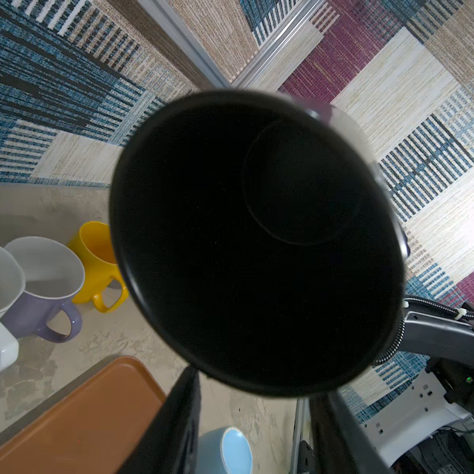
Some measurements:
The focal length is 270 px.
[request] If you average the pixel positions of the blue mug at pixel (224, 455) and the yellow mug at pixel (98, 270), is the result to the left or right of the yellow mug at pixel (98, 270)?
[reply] right
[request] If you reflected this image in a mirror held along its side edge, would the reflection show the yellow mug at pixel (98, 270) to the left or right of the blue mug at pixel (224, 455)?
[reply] right
